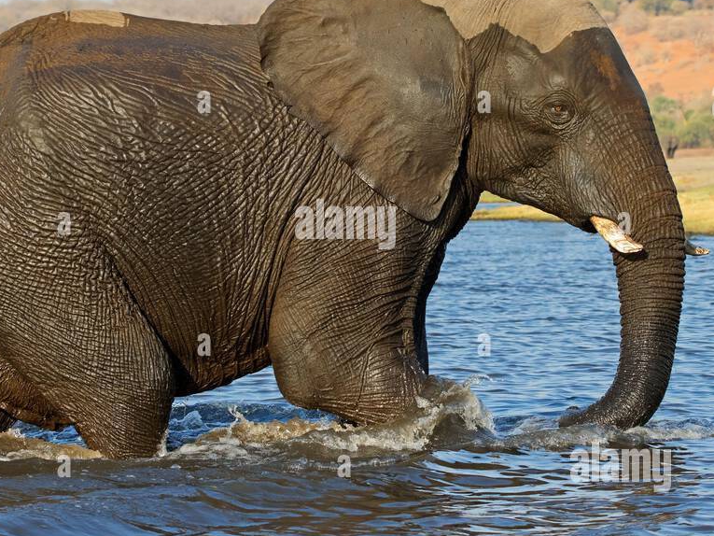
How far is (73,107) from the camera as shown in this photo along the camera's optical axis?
26.9 ft

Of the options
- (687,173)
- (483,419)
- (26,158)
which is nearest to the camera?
(26,158)

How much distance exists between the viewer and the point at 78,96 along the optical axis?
8216mm

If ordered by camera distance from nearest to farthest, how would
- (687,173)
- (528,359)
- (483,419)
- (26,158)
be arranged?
(26,158)
(483,419)
(528,359)
(687,173)

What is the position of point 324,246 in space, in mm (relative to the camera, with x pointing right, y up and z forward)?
(-174, 117, 8468)

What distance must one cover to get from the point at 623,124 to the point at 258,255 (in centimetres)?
206

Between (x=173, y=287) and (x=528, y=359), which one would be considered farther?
(x=528, y=359)

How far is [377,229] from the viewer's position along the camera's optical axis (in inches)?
333

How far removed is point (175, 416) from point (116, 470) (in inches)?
112

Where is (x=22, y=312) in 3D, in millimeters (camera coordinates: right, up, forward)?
(-1738, -231, 8245)

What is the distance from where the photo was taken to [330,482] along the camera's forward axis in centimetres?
872

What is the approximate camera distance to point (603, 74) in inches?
328

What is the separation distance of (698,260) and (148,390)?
68.1 feet

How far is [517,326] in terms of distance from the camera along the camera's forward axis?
709 inches

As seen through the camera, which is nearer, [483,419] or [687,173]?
[483,419]

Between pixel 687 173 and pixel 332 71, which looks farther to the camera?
pixel 687 173

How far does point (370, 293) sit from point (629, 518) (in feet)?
5.86

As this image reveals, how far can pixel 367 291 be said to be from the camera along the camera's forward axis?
8.48 metres

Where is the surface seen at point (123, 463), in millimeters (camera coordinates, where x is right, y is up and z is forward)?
(-1256, -1052, 8538)

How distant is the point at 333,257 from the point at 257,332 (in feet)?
2.26

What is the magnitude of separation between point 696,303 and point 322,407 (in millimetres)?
12262

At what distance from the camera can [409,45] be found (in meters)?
8.53

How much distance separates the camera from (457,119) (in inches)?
336
